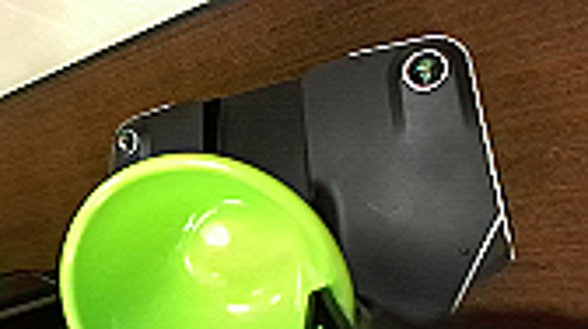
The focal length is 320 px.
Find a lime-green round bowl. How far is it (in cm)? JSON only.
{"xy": [201, 250], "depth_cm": 16.6}
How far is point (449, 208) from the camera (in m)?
0.38
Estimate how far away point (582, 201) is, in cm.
42.8
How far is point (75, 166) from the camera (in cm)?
107.1
